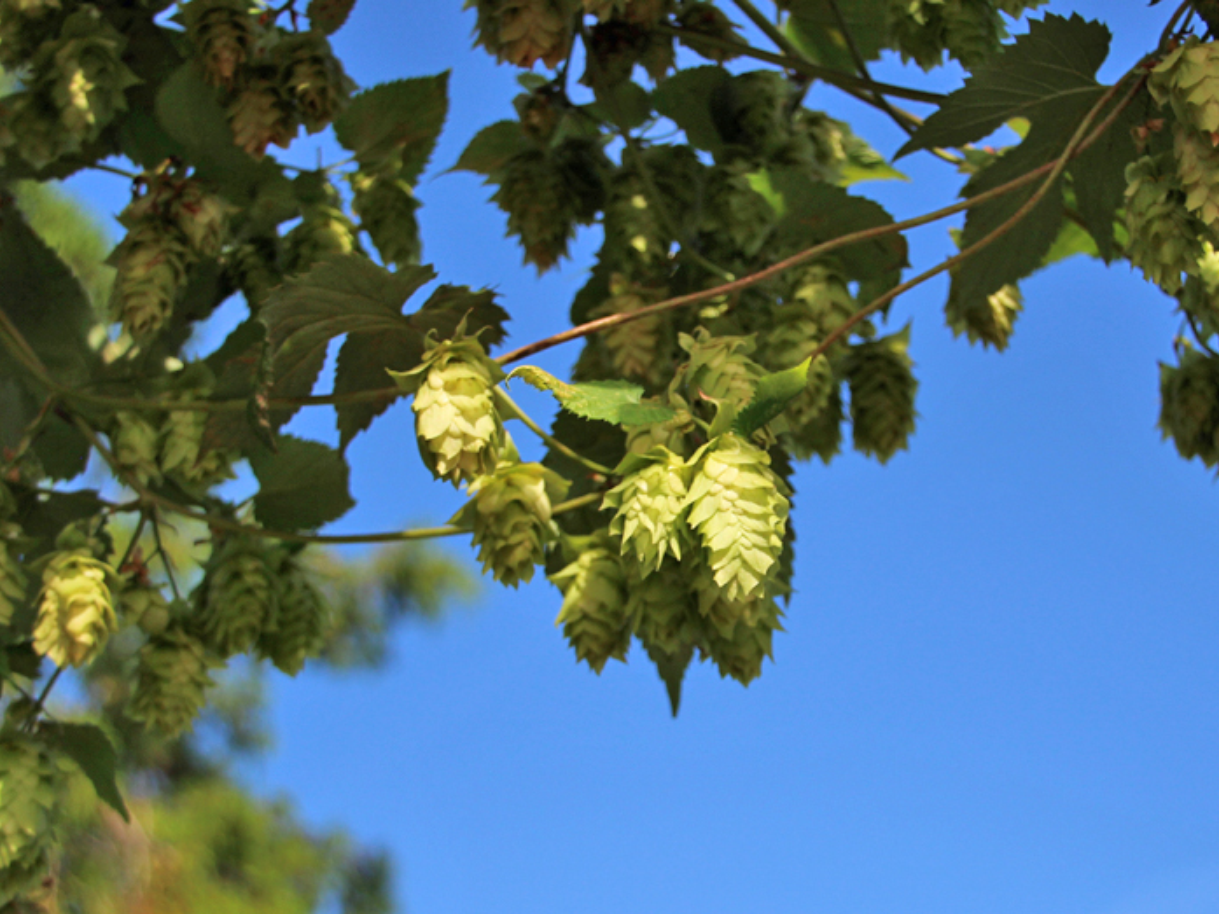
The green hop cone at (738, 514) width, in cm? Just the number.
2.2
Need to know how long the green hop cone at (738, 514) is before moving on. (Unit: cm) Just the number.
3.6
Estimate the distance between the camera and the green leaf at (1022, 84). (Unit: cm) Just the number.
46.0
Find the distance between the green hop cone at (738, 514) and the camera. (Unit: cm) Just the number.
37.0
